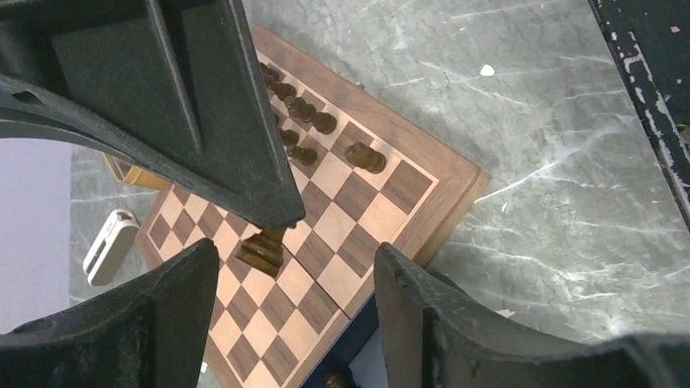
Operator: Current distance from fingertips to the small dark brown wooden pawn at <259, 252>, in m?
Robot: Roughly 0.016 m.
